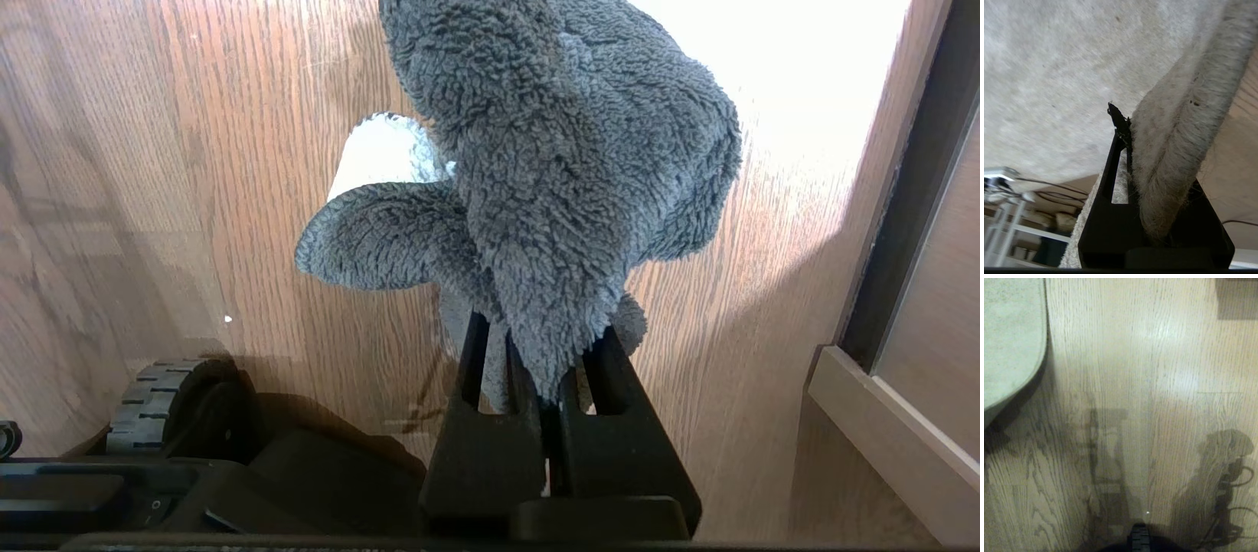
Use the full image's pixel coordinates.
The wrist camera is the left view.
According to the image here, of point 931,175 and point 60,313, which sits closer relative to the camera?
point 931,175

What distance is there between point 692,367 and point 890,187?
0.791 feet

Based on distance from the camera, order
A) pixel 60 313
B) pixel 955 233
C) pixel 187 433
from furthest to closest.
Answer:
pixel 60 313, pixel 187 433, pixel 955 233

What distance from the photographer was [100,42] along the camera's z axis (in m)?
0.406

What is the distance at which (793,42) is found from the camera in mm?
389

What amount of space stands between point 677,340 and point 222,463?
42.4cm

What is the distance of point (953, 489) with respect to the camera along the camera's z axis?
1.146 ft

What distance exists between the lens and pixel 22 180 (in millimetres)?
456

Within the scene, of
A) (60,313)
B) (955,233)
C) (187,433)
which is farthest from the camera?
(60,313)

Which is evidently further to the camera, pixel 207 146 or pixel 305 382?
pixel 305 382

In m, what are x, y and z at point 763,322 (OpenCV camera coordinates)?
(0.281, 0.052, 0.491)

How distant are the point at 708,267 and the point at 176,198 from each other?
506 mm

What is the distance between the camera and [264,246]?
47.2cm

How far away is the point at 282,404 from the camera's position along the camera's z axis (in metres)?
0.546

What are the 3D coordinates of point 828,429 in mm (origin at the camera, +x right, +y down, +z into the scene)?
(390, 180, 544)

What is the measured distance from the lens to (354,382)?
53.0cm

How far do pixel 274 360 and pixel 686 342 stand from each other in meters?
0.432

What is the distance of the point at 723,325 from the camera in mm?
493

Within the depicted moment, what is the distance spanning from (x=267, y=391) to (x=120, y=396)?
0.173 m

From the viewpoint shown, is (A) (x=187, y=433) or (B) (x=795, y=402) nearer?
(A) (x=187, y=433)

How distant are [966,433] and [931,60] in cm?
29.2

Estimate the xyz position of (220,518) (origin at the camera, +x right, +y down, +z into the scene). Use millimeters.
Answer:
(-177, 166, 326)

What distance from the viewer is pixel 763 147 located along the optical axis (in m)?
0.422
